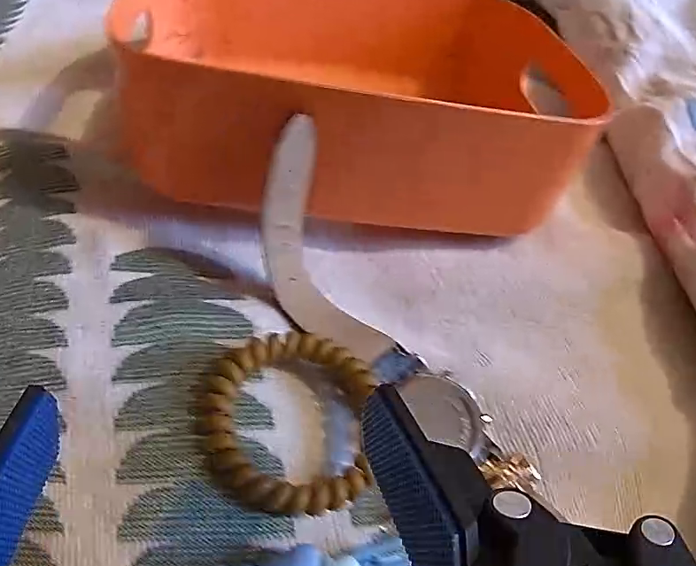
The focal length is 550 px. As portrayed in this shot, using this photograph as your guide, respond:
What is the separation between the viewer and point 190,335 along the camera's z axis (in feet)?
0.550

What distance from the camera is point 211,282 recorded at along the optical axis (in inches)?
7.37

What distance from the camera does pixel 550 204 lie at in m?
0.214

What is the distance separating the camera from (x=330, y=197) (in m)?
0.192

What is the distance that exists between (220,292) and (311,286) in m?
0.031

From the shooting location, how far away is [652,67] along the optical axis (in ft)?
0.869

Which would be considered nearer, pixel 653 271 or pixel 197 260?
pixel 197 260

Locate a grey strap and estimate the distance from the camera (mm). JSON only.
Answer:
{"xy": [294, 228], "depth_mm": 181}

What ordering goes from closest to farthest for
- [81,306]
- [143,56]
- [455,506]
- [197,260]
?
[455,506] → [143,56] → [81,306] → [197,260]

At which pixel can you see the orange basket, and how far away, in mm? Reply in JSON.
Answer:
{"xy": [360, 130], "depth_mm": 167}

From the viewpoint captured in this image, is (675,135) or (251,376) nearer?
(251,376)

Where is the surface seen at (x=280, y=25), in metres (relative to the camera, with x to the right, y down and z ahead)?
(-0.030, -0.135, 0.265)

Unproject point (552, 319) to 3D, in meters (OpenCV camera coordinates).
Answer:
(0.082, 0.015, 0.207)

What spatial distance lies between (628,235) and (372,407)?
190mm

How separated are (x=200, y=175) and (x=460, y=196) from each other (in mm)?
94

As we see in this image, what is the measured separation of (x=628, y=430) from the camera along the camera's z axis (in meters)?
0.181

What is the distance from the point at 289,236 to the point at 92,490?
100mm

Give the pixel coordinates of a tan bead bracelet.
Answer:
(282, 422)

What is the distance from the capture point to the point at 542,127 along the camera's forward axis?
0.172m

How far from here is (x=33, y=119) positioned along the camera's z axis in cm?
23.1
